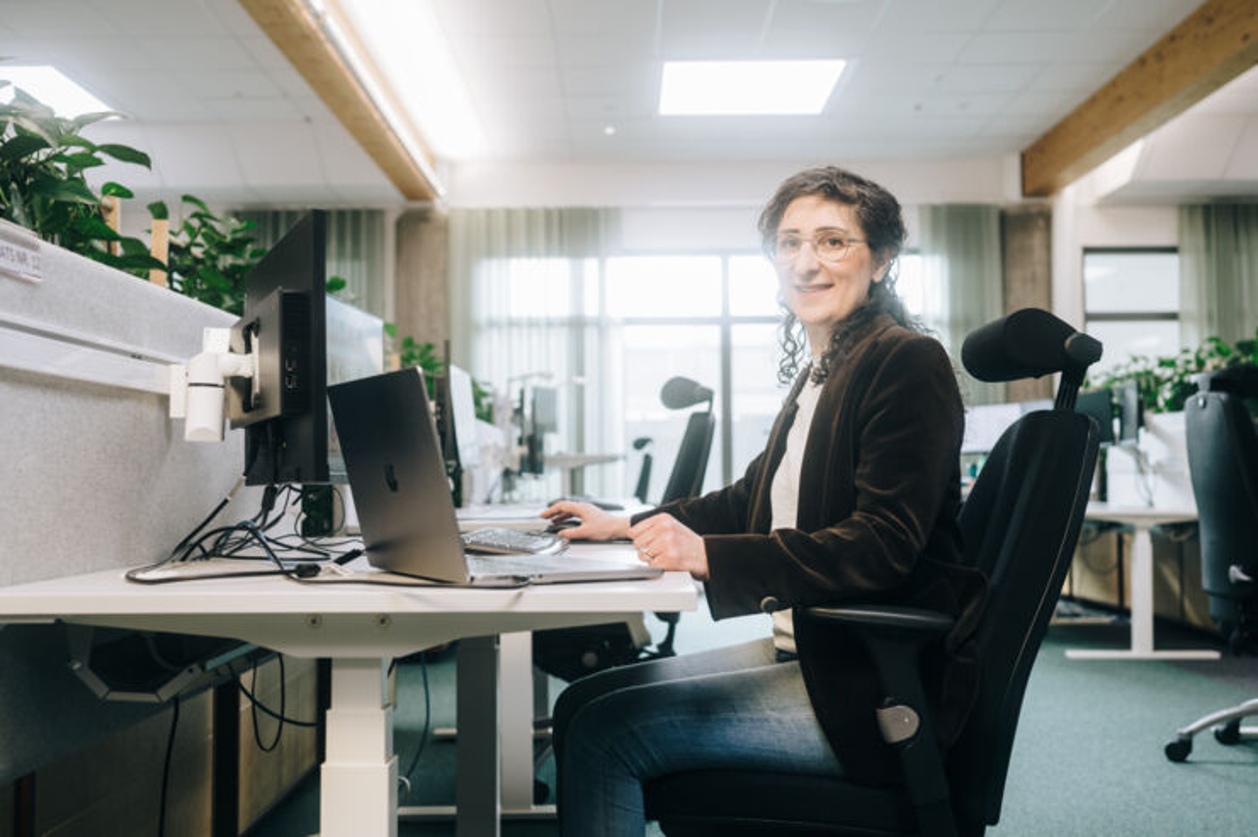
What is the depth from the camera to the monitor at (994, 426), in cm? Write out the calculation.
Edges: (965, 413), (1023, 413)
Actual size parallel to the image plane ~ 32.5 cm
Apparent size = 1023 - 965 = 58 px
Focal length ~ 830 px
Depth = focal length * actual size / apparent size = 830 * 32.5 / 58 = 465.1 cm
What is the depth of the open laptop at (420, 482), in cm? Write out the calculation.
Edges: (328, 388), (659, 573)
Actual size parallel to the image plane ~ 40.0 cm
Apparent size = sqrt((659 - 328)**2 + (573 - 388)**2) = 379 px
Depth = focal length * actual size / apparent size = 830 * 40.0 / 379 = 87.6 cm
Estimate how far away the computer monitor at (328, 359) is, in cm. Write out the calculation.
Edges: (309, 210), (309, 486)
Actual size parallel to the image plane ~ 36.3 cm
Apparent size = 486 - 210 = 276 px
Depth = focal length * actual size / apparent size = 830 * 36.3 / 276 = 109.2 cm
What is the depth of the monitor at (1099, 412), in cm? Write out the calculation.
Edges: (1102, 389), (1102, 442)
Actual size parallel to the image plane ~ 23.8 cm
Apparent size = 442 - 389 = 53 px
Depth = focal length * actual size / apparent size = 830 * 23.8 / 53 = 372.7 cm
